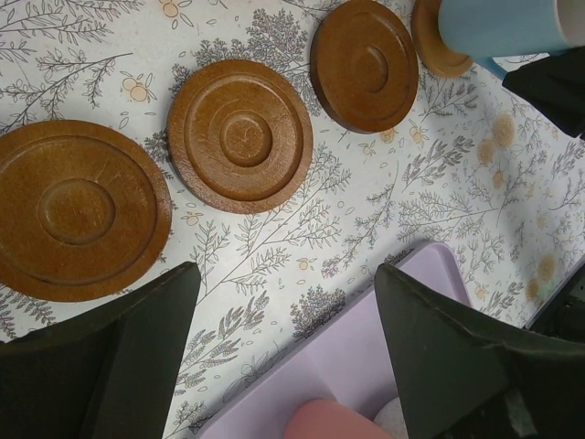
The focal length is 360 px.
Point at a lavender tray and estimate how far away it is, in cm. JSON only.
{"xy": [342, 365], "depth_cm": 32.2}
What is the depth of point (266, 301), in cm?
28.5
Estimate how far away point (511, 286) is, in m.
0.44
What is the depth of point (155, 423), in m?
0.10
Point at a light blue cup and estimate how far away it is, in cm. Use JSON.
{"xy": [484, 29], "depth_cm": 28.3}
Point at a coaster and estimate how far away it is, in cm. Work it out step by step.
Position in the image: (86, 198)
Edges: (85, 123), (85, 300)
Size in the image = 300 − 123 = 177 px
Actual size ≈ 10.7 cm
Distance from the camera = focal length × actual size / size in the image = 360 × 10.7 / 177 = 21.8 cm
